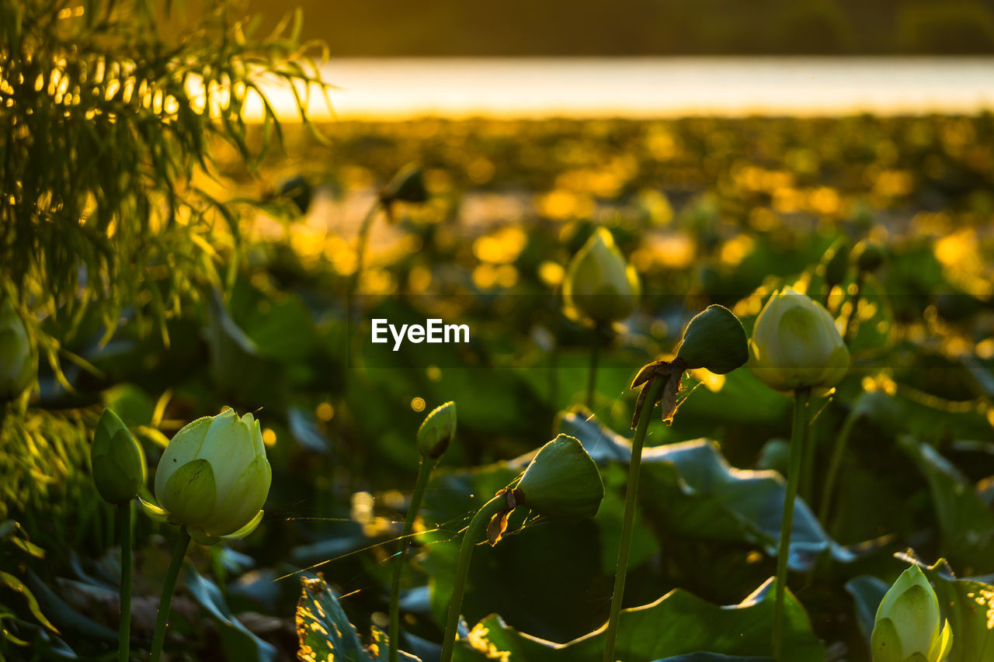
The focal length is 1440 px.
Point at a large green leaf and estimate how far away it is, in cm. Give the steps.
Position in the image: (710, 494)
Endpoints: (560, 424), (852, 559)
Apparent span = √((852 − 560)² + (559 − 424)²) = 322 px
True span ≈ 31.8 cm
Depth = focal length × true span / apparent span = 1440 × 31.8 / 322 = 142.2 cm
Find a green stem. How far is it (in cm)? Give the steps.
Position in the image: (629, 514)
Endpoints: (606, 661), (657, 377)
Apparent span = √((657 − 606)² + (661 − 377)²) = 289 px
True span ≈ 21.3 cm
Depth = focal length × true span / apparent span = 1440 × 21.3 / 289 = 106.1 cm
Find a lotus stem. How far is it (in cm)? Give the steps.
Position in the image: (789, 514)
Endpoints: (773, 657), (803, 389)
Apparent span = √((803 − 773)² + (657 − 389)²) = 270 px
True span ≈ 22.0 cm
Depth = focal length × true span / apparent span = 1440 × 22.0 / 270 = 117.3 cm
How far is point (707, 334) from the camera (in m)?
1.01
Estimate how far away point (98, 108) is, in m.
1.38
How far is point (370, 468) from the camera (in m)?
2.03
